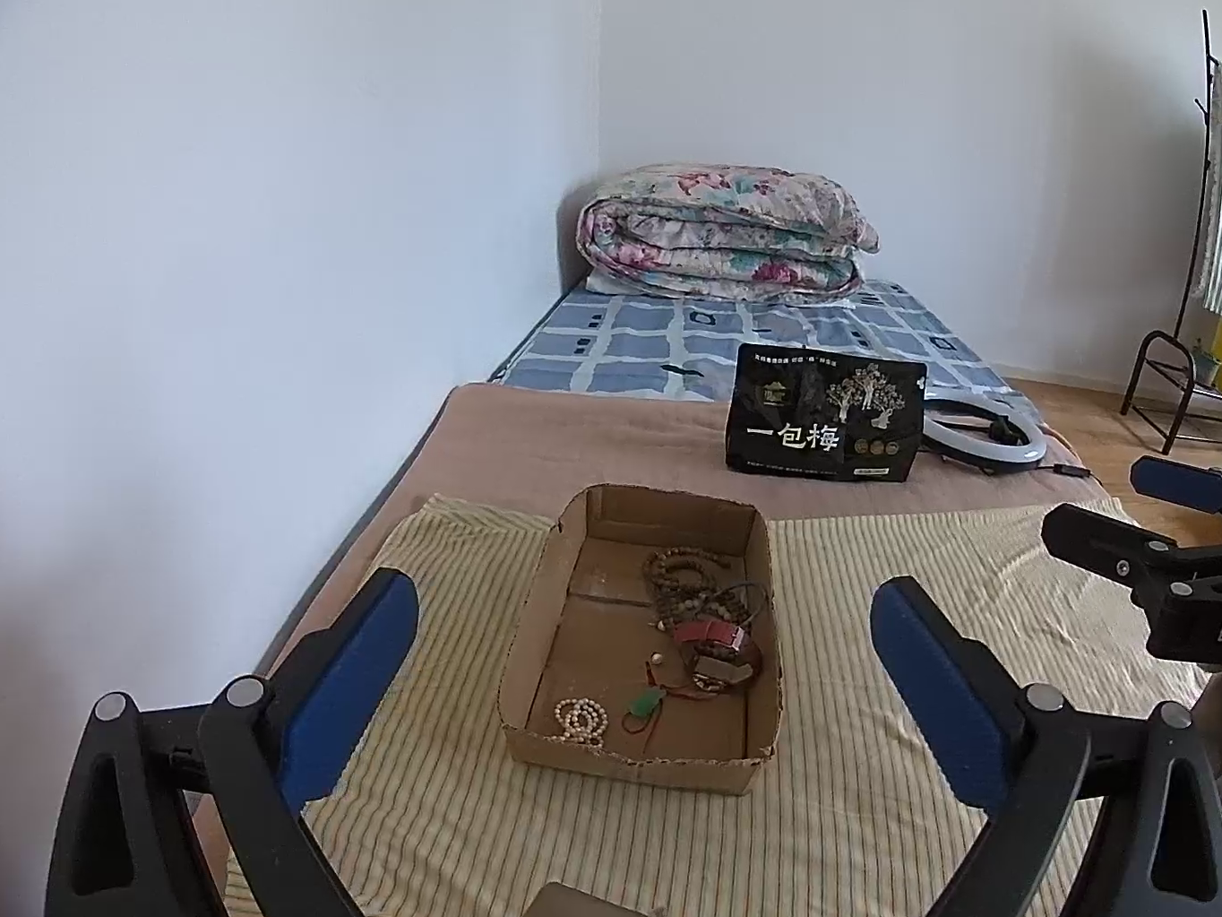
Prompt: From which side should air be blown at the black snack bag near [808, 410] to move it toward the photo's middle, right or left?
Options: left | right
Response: right

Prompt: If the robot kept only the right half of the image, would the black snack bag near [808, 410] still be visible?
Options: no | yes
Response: yes

